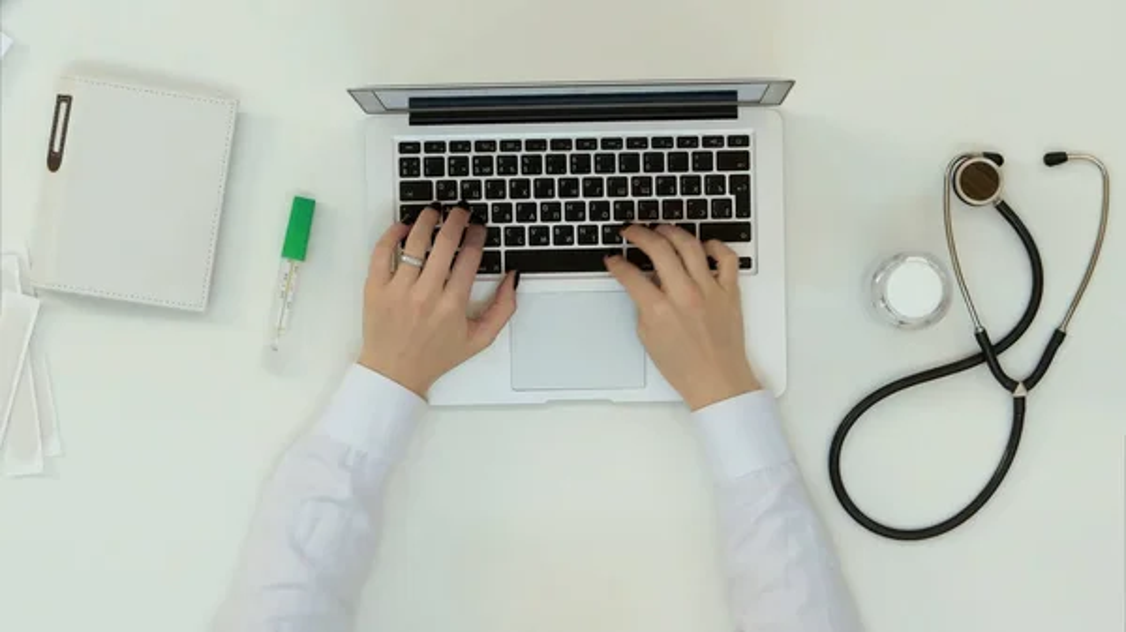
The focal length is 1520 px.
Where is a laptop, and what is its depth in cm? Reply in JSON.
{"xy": [582, 207], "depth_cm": 118.5}
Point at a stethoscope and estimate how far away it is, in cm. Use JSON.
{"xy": [980, 194], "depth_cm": 117.6}
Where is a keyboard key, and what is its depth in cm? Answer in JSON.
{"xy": [560, 259], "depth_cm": 118.7}
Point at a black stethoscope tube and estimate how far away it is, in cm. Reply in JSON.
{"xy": [935, 377], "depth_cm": 118.3}
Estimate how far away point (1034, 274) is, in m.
1.191
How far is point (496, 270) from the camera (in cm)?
118.9
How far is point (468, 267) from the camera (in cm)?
117.3
